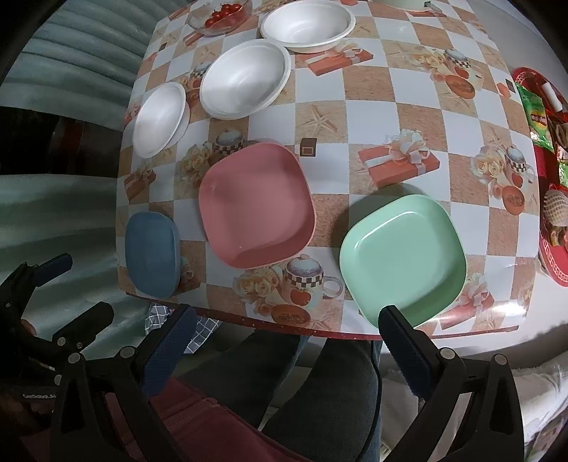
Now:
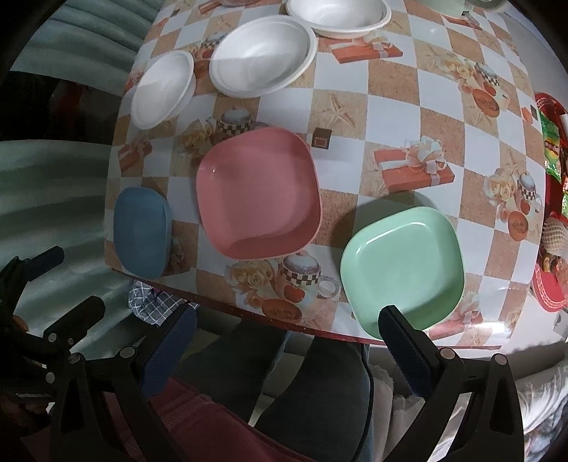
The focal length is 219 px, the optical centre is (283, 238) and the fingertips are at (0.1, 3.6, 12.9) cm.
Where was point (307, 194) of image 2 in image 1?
[301, 200]
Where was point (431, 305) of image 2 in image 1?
[436, 292]
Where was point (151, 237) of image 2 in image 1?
[161, 257]
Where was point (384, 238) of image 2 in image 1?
[379, 231]
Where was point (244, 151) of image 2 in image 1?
[239, 168]
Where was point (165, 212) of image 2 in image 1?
[173, 233]
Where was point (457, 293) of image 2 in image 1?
[460, 276]
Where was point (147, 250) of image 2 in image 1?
[158, 270]
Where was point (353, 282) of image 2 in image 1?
[355, 278]
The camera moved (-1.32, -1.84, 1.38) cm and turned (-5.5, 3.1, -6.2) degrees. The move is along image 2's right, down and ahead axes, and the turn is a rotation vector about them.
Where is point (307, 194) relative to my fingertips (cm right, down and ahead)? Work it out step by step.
Match in image 1: (301, 200)
Lens distortion: small
With the camera's turn undone = (301, 200) rotated by (5.5, -3.1, 6.2) degrees = (295, 180)
Parallax in y = 180 − 194 = -14 px
Pixels from centre = 180 − 238 = -58 px
Depth = (focal length × move down − pixels from centre × move ahead) / parallax = (219 × (-1.84) − (-58) × 1.38) / (-14) = (-402.96 − (-80.04)) / (-14) = -322.92 / (-14) = 23.1 cm
Right of the camera = (x − centre x) × depth / focal length = (307 − 283) × 23.1 / 219 = 2.5 cm
Down from the camera = (y − centre y) × depth / focal length = (194 − 238) × 23.1 / 219 = -4.6 cm
Offset = (right, down, depth) − fingertips = (2.5, -4.6, 23.1) − (0.1, 3.6, 12.9) = (2.4, -8.2, 10.2) cm
Would the fingertips close on that exact spot? no
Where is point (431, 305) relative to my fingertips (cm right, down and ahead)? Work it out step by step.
Match in image 1: (436, 292)
Lens distortion: large, but it has little effect on this depth
With the camera's turn undone = (436, 292) rotated by (5.5, -3.1, 6.2) degrees = (411, 283)
Parallax in y = 283 − 305 = -22 px
Pixels from centre = 283 − 238 = 45 px
Depth = (focal length × move down − pixels from centre × move ahead) / parallax = (219 × (-1.84) − 45 × 1.38) / (-22) = (-402.96 − 62.1) / (-22) = -465.06 / (-22) = 21.1 cm
Right of the camera ≈ 17.8 cm
Down from the camera ≈ 8.1 cm
Offset = (right, down, depth) − fingertips = (17.8, 8.1, 21.1) − (0.1, 3.6, 12.9) = (17.7, 4.5, 8.2) cm
Would the fingertips close on that exact spot? no
